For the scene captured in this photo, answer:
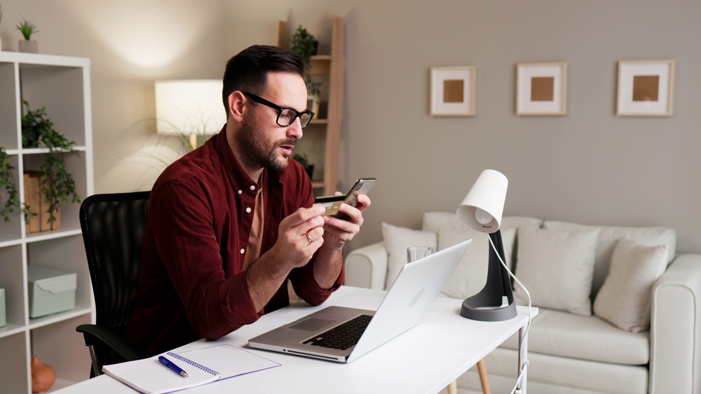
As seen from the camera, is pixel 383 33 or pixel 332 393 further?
pixel 383 33

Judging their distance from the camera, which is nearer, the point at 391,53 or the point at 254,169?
the point at 254,169

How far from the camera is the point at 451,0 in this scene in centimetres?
383

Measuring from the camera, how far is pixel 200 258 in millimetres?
1487

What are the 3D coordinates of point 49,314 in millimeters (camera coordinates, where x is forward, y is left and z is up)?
(2867, 1338, -522)

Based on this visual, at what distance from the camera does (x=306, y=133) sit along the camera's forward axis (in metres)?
4.42

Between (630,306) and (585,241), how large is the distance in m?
0.44

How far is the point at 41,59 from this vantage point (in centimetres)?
273

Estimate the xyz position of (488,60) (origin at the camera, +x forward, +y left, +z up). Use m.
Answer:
(3.74, -0.80, 0.79)

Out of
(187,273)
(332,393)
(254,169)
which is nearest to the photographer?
(332,393)

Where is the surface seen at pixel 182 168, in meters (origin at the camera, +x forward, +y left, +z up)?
(1.62, 0.42, 0.07)

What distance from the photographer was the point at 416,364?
1.33 metres

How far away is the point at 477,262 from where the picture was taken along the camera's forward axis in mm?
3338

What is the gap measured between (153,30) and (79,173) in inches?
51.7

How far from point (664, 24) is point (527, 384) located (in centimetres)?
194

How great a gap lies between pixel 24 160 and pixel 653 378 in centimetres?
297

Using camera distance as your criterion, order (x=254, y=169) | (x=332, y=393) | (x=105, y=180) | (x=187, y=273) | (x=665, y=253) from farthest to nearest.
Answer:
(x=105, y=180), (x=665, y=253), (x=254, y=169), (x=187, y=273), (x=332, y=393)

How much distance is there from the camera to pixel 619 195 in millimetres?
3459

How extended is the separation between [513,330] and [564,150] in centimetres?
220

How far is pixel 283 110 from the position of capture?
1674mm

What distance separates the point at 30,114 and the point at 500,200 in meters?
2.21

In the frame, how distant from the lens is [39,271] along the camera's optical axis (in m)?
2.94

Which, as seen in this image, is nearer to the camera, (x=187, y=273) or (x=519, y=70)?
(x=187, y=273)
